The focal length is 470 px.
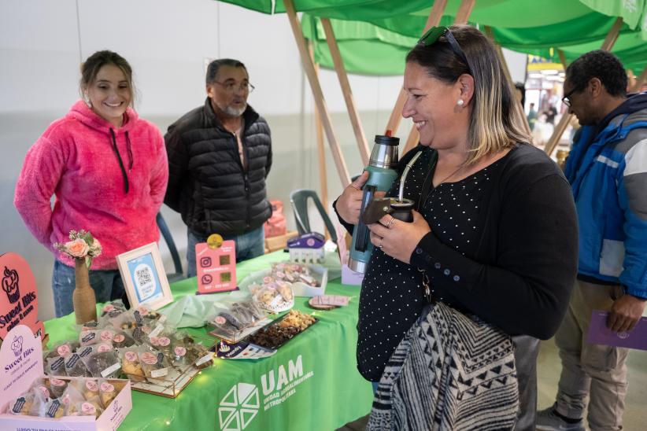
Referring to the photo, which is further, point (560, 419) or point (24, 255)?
point (24, 255)

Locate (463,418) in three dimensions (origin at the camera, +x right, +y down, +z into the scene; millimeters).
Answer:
(282, 411, 957)

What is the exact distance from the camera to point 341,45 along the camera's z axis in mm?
5234

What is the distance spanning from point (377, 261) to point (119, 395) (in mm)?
710

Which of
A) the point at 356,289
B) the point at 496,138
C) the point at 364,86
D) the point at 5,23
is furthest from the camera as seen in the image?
the point at 364,86

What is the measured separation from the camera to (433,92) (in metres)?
1.02

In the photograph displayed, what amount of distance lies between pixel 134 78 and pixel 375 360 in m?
3.19

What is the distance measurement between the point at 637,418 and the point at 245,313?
2.34 metres

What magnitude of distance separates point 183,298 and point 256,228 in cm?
110

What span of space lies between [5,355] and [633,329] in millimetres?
2050

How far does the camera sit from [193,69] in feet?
13.2

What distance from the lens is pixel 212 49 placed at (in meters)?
4.15

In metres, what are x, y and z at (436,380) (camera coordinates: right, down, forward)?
(0.23, 0.33, 0.95)

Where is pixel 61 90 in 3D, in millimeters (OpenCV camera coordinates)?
(-1754, -834, 3170)

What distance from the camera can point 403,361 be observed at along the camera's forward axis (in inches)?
41.0

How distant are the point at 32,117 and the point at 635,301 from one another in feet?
11.3

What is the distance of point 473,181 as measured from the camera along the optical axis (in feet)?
3.27

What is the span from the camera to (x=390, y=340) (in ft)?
3.69

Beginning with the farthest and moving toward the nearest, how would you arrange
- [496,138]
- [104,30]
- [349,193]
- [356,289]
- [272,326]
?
[104,30], [356,289], [272,326], [349,193], [496,138]

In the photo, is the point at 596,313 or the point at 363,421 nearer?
the point at 596,313

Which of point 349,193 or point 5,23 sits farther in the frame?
point 5,23

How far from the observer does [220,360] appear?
4.91 ft

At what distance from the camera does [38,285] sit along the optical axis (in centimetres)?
319
